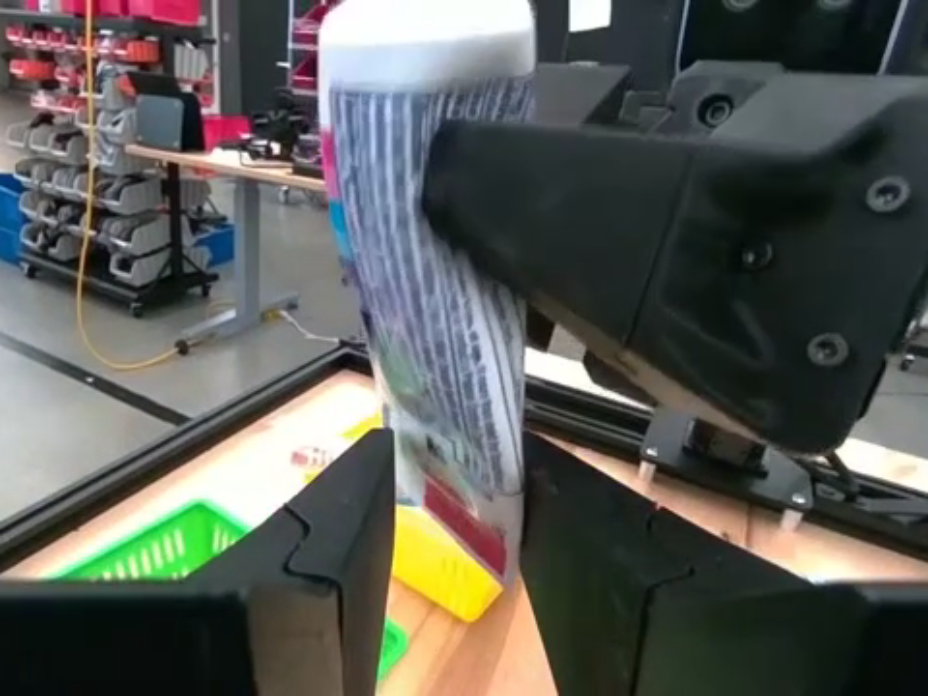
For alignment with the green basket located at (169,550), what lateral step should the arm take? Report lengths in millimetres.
135 mm to the left

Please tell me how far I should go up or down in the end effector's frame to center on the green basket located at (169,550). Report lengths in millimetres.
162 mm down

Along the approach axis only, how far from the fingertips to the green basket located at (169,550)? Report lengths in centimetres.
18.7 cm

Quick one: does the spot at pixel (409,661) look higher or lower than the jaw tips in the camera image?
lower

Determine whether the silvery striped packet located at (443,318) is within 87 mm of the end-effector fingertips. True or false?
true

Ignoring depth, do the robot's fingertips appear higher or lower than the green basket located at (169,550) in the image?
higher

